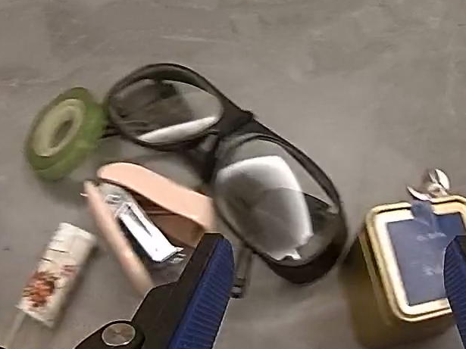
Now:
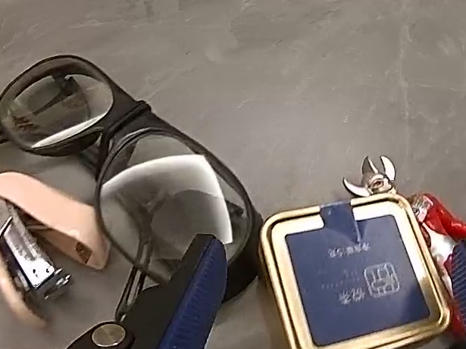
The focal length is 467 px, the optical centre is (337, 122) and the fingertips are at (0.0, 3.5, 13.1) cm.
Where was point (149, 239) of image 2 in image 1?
[250, 226]
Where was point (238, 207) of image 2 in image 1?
[326, 204]
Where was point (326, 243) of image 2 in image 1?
[415, 230]
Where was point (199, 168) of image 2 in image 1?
[291, 170]
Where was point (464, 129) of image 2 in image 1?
out of view
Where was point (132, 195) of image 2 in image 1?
[233, 188]
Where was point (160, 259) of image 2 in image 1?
[260, 242]
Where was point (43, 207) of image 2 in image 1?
[161, 194]
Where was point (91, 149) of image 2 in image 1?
[200, 148]
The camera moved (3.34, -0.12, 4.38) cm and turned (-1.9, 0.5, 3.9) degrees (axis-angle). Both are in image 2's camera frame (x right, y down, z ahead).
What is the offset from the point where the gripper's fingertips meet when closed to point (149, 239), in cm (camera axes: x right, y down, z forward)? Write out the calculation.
In image 1: (250, 226)
Lens distortion: too large to triangulate
Depth by eye: about 15.1 cm
Right of the camera: about -6.6 cm
Down from the camera: about 4.1 cm
Offset = (right, down, depth) - fingertips = (-6.6, 4.1, 15.1) - (0.0, 3.5, 13.1) = (-6.6, 0.6, 2.0) cm
Between the fingers? no
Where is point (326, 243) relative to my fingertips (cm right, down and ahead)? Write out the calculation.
In image 1: (415, 230)
Lens distortion: small
With the camera's turn undone = (415, 230) rotated by (1.9, -0.5, -3.9) degrees = (417, 208)
Parallax in x = 417 - 326 = 91 px
Pixels from centre = 417 - 337 = 80 px
Depth = (focal length * move right - pixels from centre * move ahead) / parallax = (467 * 3.34 - 80 * 4.38) / 91 = (1559.78 - 350.4) / 91 = 1209.38 / 91 = 13.3 cm
Right of the camera = (x - centre x) * depth / focal length = (326 - 337) * 13.3 / 467 = -0.3 cm
Down from the camera = (y - centre y) * depth / focal length = (243 - 122) * 13.3 / 467 = 3.4 cm
Offset = (right, down, depth) - fingertips = (-0.3, 3.4, 13.3) - (0.0, 3.5, 13.1) = (-0.3, -0.1, 0.2) cm
Between the fingers? yes
